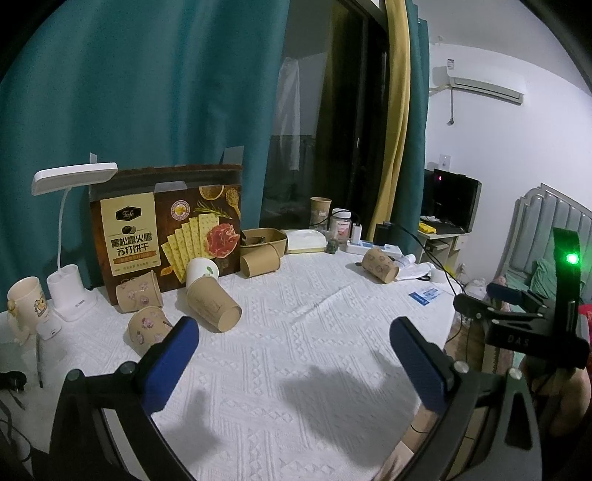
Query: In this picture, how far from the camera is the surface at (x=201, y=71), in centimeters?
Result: It's 40.1 cm away.
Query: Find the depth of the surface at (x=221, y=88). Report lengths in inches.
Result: Depth: 17.3 in.
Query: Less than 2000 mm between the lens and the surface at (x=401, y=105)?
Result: Yes
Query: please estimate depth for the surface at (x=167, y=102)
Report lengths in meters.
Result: The depth is 0.384 m.
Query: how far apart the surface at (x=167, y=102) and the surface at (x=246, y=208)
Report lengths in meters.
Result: I'd say 0.373 m.
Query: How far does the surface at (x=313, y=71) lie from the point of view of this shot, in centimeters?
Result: It's about 116.4 cm away.
